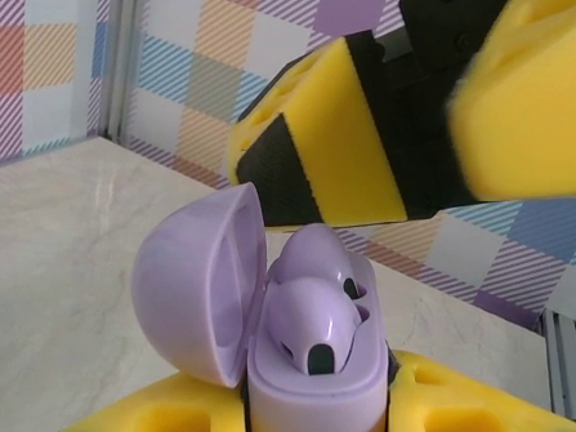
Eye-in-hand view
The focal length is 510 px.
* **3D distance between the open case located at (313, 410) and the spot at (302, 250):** 3 cm
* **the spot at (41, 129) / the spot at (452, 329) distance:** 63 cm
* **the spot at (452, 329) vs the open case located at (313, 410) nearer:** The open case located at (313, 410)
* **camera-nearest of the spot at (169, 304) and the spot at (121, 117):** The spot at (169, 304)
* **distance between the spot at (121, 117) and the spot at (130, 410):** 84 cm
